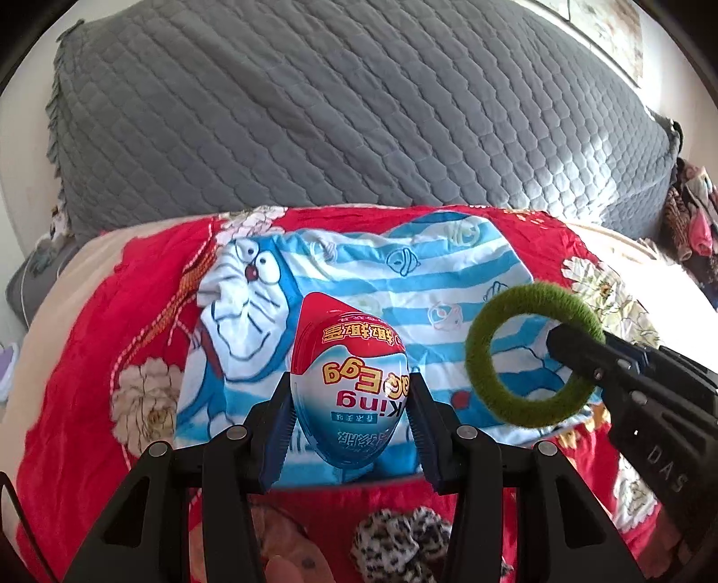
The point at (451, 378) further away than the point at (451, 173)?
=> nope
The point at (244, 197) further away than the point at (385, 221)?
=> yep
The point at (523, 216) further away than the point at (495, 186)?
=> nope
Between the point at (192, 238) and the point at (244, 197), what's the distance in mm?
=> 153 millimeters
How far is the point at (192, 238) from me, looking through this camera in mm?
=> 333 millimeters
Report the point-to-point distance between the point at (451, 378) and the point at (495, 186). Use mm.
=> 470 millimeters
